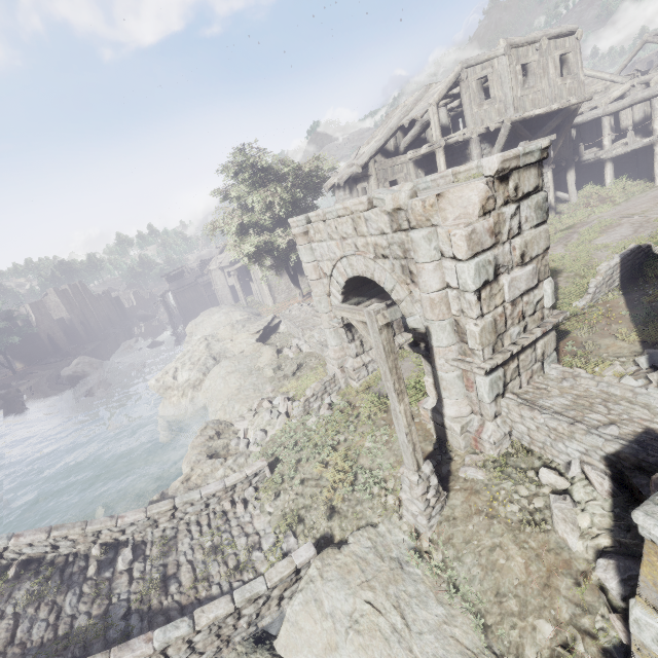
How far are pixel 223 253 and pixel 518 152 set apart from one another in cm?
4789

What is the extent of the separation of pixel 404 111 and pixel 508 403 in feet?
56.1

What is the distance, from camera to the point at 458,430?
24.8ft

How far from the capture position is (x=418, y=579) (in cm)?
639

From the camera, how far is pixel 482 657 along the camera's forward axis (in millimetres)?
5156

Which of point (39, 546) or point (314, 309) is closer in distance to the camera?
point (39, 546)

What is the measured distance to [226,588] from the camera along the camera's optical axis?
771 centimetres

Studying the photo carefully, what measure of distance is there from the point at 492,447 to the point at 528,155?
19.4 ft

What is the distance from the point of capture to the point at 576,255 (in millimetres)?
13117

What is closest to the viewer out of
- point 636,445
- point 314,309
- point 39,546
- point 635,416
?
point 636,445

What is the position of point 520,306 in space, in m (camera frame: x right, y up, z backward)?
(4.12, 0.48, -7.07)

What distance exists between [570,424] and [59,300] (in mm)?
84688

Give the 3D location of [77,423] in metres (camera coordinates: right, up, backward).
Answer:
(-21.61, -8.09, -28.28)

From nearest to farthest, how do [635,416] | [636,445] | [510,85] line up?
[636,445] < [635,416] < [510,85]

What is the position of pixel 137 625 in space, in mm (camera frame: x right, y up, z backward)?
(-4077, -6307, -6996)

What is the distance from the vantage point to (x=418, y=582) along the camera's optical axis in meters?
6.34

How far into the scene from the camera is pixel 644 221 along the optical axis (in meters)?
13.6

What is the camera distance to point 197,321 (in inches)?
1432

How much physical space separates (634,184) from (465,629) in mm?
25567

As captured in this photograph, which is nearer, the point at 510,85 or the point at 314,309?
the point at 510,85

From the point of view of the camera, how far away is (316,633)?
6.22m

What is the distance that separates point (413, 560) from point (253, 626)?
12.3 ft

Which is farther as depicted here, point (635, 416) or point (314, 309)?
point (314, 309)
